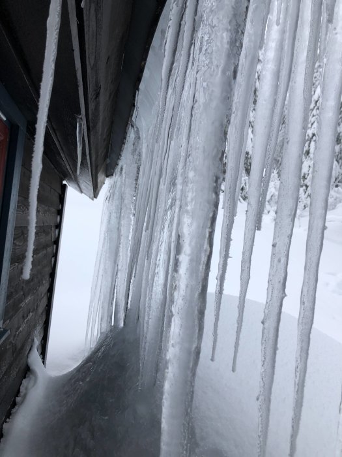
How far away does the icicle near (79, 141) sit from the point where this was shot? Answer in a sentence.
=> In camera coordinates, the icicle near (79, 141) has a depth of 2.27 metres.
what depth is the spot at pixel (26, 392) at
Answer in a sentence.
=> The spot at pixel (26, 392) has a depth from the camera of 3.18 metres.
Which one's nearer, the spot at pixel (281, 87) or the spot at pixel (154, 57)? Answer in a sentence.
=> Between the spot at pixel (281, 87) and the spot at pixel (154, 57), the one that comes first in depth is the spot at pixel (281, 87).
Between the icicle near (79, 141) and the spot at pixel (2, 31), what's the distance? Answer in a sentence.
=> distance from the icicle near (79, 141) to the spot at pixel (2, 31) is roughly 0.78 metres
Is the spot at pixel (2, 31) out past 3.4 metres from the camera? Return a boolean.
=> false
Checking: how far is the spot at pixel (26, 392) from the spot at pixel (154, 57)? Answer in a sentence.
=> The Euclidean distance from the spot at pixel (26, 392) to the spot at pixel (154, 57) measures 2.73 metres.
